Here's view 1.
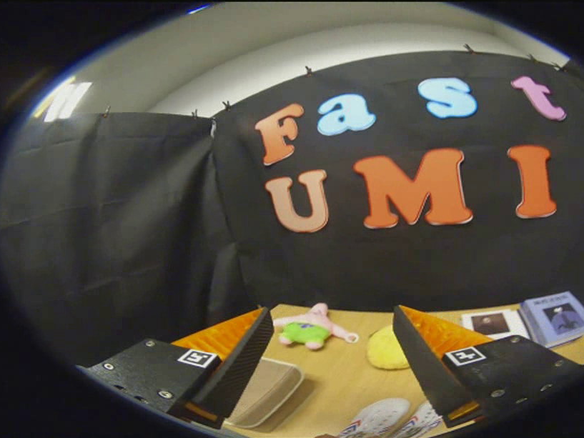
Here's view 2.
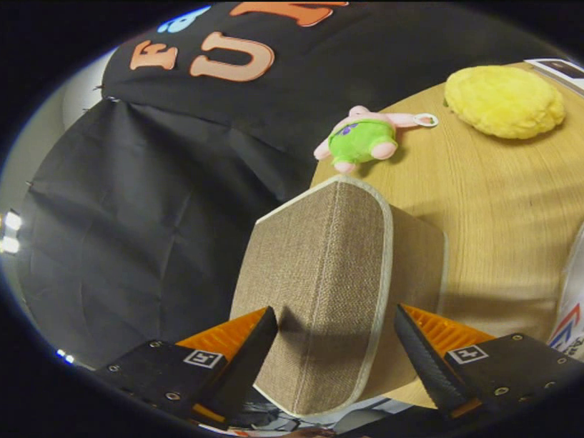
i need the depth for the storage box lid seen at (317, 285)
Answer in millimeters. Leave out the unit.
133
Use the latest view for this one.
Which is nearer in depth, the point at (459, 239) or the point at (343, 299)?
point at (343, 299)
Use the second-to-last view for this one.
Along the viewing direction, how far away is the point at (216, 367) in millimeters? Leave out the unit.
71
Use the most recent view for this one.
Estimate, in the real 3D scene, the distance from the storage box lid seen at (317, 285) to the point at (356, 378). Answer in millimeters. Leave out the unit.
75
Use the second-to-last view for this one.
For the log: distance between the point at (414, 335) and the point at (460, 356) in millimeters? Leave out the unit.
35
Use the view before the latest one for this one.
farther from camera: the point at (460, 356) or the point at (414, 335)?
point at (414, 335)
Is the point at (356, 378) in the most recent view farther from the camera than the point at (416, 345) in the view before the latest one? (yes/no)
yes
